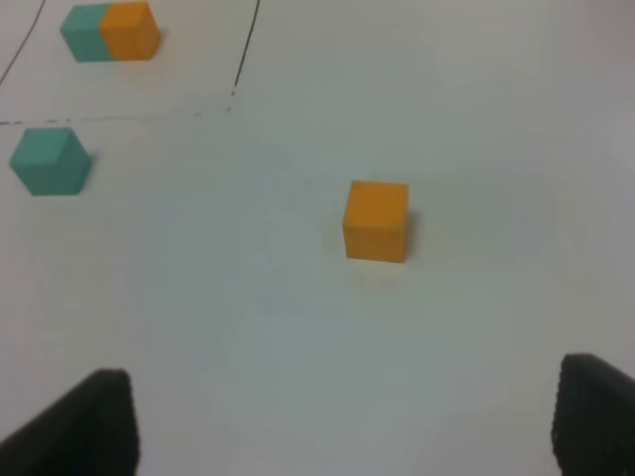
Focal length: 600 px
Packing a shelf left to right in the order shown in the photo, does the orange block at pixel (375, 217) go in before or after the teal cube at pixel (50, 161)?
after
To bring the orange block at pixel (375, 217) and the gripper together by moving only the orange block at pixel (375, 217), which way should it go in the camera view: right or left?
left
